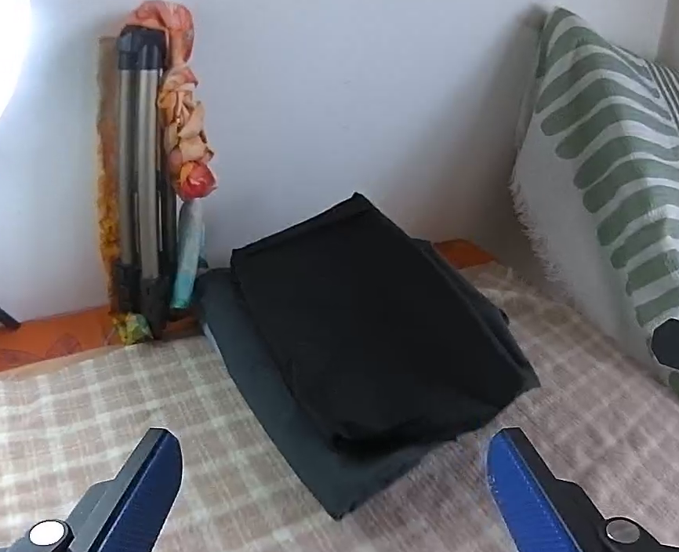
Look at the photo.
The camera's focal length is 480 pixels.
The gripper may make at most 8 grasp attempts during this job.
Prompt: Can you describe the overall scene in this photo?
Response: Dark folded fabric items lie stacked on a checked cloth in front of a pale wall. A patterned cushion leans on the right, and a folded tripod-like stand with colorful fabric around it is propped against the wall on the left. Two blue-padded gripper fingers reach in from the bottom corners.

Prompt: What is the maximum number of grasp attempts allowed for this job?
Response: 8 grasp attempts

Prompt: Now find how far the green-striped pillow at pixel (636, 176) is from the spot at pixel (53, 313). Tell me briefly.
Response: Straight line: 71.9 cm.

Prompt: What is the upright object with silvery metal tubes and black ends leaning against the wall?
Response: It looks like a folded tripod or similar collapsible stand.

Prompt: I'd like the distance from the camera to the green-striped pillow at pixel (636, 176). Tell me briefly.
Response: Depth: 54.0 cm.

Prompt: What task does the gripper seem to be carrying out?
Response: It seems to be handling or folding the dark fabric items on the bed-like surface.

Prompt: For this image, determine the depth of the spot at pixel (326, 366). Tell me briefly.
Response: Roughly 33.2 cm from the viewpoint.

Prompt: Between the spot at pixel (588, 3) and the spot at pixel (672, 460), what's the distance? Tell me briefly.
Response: approx 69.3 cm

